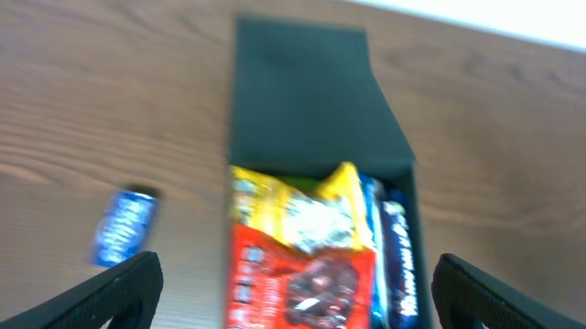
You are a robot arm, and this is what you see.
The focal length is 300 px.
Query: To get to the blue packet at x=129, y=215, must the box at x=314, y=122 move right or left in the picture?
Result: Left
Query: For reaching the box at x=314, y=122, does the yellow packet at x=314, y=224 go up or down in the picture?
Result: Up
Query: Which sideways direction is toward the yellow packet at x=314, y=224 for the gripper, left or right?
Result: Right
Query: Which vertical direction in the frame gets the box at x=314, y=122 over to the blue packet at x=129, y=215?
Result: Down
